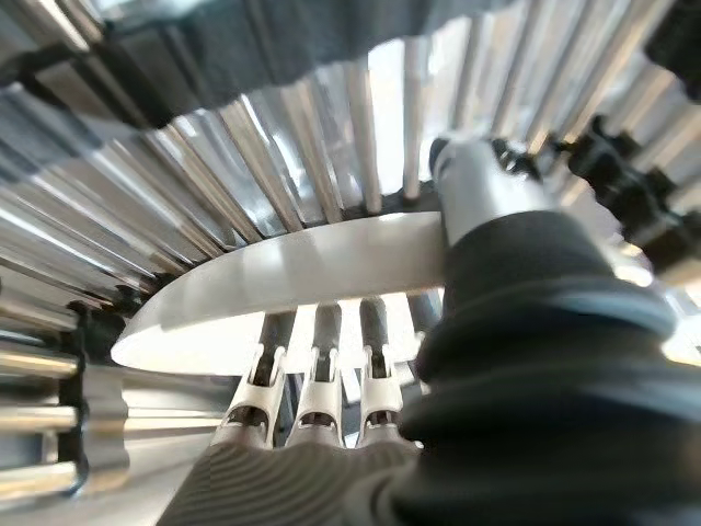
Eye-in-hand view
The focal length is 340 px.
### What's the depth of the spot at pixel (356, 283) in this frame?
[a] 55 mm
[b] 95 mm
b

